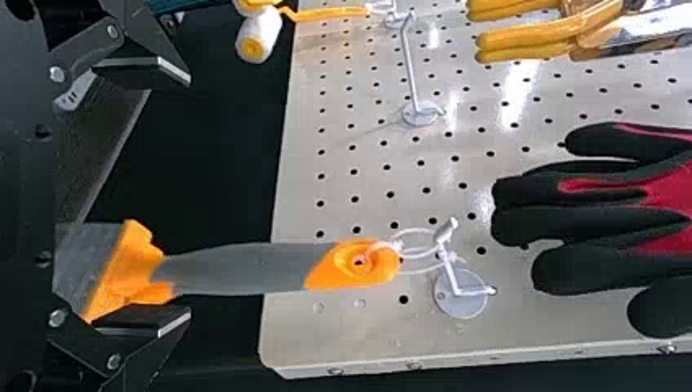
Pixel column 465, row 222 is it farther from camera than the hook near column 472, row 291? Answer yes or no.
Yes.
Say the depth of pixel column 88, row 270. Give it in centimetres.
About 16.9 centimetres.
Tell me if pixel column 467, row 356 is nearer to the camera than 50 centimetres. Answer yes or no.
Yes.
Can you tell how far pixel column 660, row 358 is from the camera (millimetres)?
About 219 millimetres.
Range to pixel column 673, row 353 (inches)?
About 8.5 inches.
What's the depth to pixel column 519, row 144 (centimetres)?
About 29.5 centimetres.
